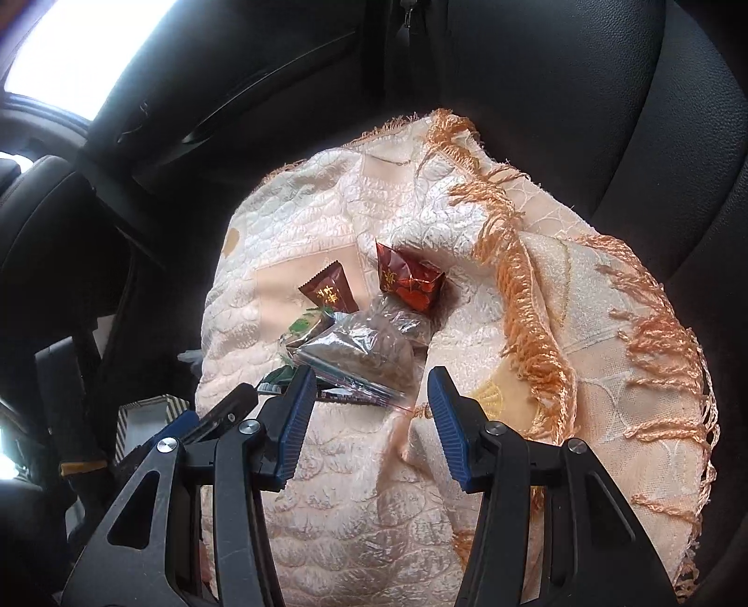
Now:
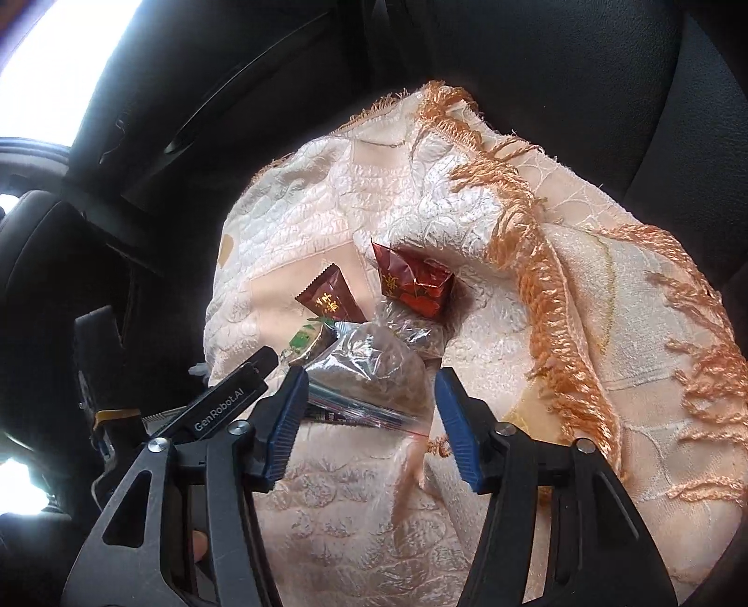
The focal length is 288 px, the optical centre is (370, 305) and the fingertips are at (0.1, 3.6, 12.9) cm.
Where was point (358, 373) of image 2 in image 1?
[356, 349]
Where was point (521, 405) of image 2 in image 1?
[496, 376]
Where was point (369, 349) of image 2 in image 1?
[367, 329]
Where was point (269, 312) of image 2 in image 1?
[271, 301]
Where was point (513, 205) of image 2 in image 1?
[496, 214]
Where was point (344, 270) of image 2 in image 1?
[346, 268]
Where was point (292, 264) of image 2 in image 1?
[297, 260]
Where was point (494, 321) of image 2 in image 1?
[476, 313]
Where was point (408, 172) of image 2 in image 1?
[411, 188]
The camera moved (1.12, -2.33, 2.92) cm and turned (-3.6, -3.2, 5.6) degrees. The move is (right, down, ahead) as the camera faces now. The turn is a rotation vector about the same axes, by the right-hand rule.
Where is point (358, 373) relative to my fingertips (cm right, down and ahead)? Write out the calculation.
Same point in image 1: (356, 349)
Lens distortion: small
Without the rotation = (356, 349) rotated by (3.6, 3.2, -5.6) degrees = (376, 331)
Shift in y = 331 − 373 = -42 px
Pixels from centre = 331 − 305 = 26 px
Depth = (focal length × move down − pixels from centre × move ahead) ÷ shift = (288 × (-2.33) − 26 × 2.92) ÷ (-42) = (-671.04 − 75.92) ÷ (-42) = -746.96 ÷ (-42) = 17.8 cm
Right of the camera = (x − centre x) × depth ÷ focal length = (358 − 370) × 17.8 ÷ 288 = -0.7 cm
Down from the camera = (y − centre y) × depth ÷ focal length = (373 − 305) × 17.8 ÷ 288 = 4.2 cm
Offset = (right, down, depth) − fingertips = (-0.7, 4.2, 17.8) − (0.1, 3.6, 12.9) = (-0.8, 0.6, 4.9) cm
Is that point where the fingertips would close? no
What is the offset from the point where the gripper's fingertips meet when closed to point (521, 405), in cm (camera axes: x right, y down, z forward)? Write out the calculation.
Same point in image 1: (496, 376)
Lens distortion: too large to triangulate
Depth by eye ≈ 11.3 cm
Right of the camera ≈ 6.9 cm
Down from the camera ≈ 4.6 cm
Offset = (right, down, depth) − fingertips = (6.9, 4.6, 11.3) − (0.1, 3.6, 12.9) = (6.8, 1.0, -1.6) cm
Is that point where the fingertips would close? no
